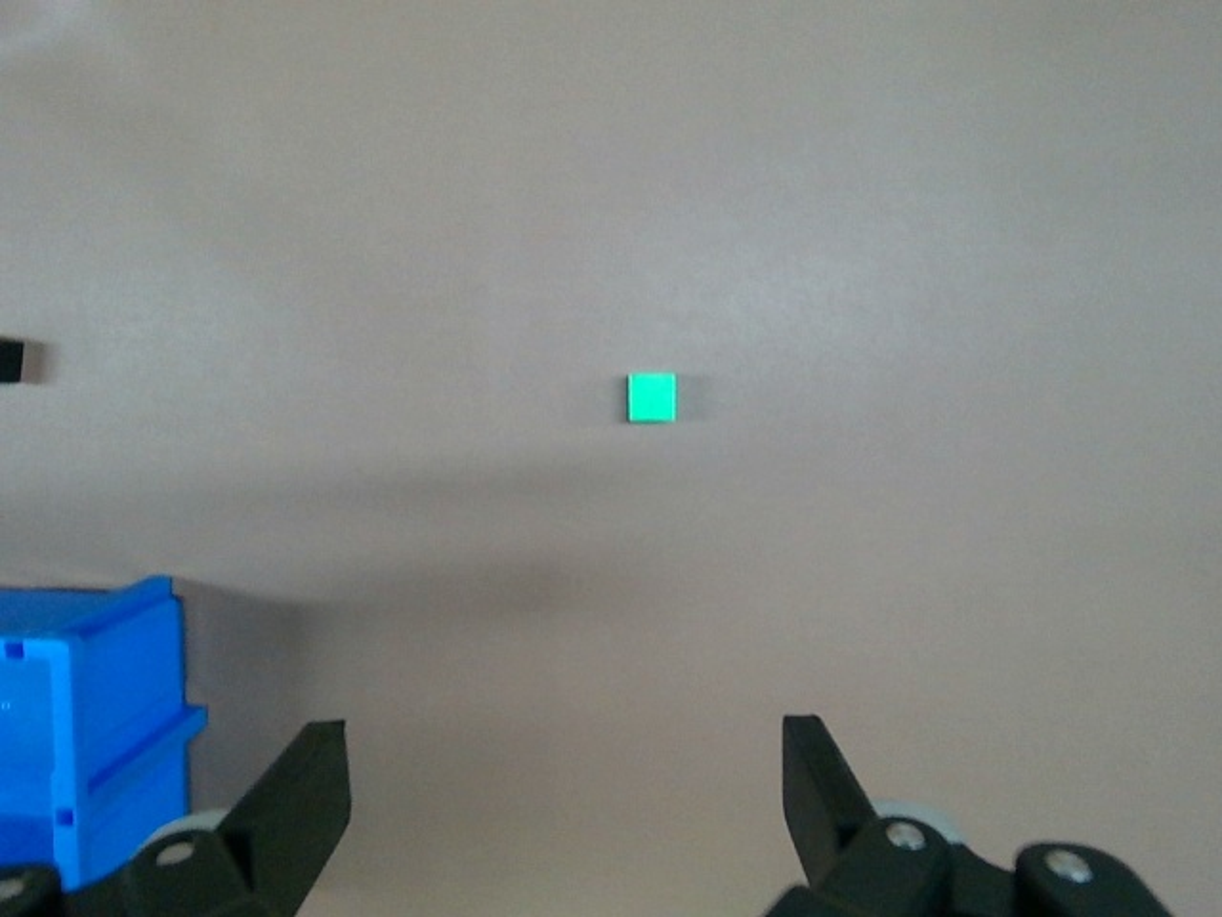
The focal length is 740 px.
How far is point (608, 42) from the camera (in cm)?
55.5
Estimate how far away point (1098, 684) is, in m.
0.600
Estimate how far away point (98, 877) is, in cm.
52.8
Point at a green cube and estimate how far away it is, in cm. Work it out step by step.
Position in the image: (652, 390)
Edges: (653, 373), (653, 423)
Apparent size = 423 - 373 = 50 px
Physical size ≈ 3.7 cm
Distance = focal length * physical size / apparent size = 740 * 3.7 / 50 = 54.8 cm
